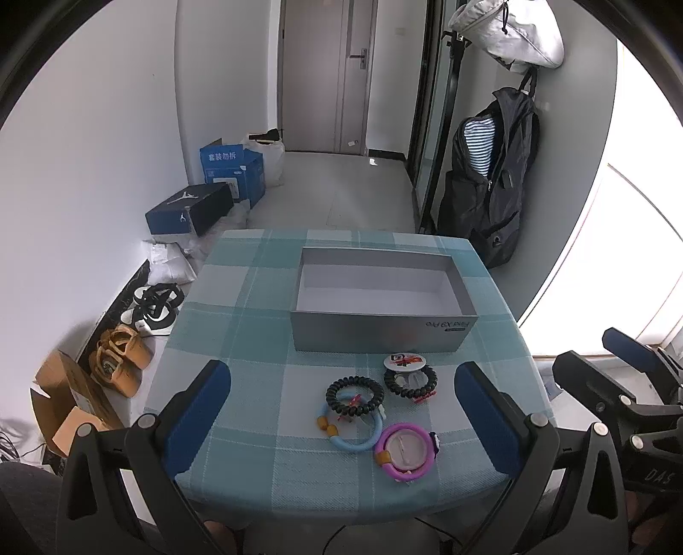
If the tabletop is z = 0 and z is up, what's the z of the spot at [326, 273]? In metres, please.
The spot at [326, 273] is 0.023 meters above the tabletop.
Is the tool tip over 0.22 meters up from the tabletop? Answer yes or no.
No.
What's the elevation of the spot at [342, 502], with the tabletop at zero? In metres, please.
The spot at [342, 502] is 0.000 meters above the tabletop.
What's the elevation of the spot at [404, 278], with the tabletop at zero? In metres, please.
Measured up from the tabletop, the spot at [404, 278] is at 0.020 meters.
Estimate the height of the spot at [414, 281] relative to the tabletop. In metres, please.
Measured up from the tabletop, the spot at [414, 281] is at 0.016 meters.
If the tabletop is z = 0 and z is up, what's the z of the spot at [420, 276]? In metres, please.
Relative to the tabletop, the height of the spot at [420, 276] is 0.025 meters.
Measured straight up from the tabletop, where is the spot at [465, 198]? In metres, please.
Measured up from the tabletop, the spot at [465, 198] is at 0.027 meters.
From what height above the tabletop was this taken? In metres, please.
The camera is 0.239 meters above the tabletop.
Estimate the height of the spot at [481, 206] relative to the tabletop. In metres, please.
Measured up from the tabletop, the spot at [481, 206] is at 0.024 meters.
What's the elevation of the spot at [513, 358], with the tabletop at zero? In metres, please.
Relative to the tabletop, the height of the spot at [513, 358] is 0.000 meters.
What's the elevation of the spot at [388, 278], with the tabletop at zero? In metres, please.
Relative to the tabletop, the height of the spot at [388, 278] is 0.019 meters.
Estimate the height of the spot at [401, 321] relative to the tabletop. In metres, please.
Measured up from the tabletop, the spot at [401, 321] is at 0.054 meters.
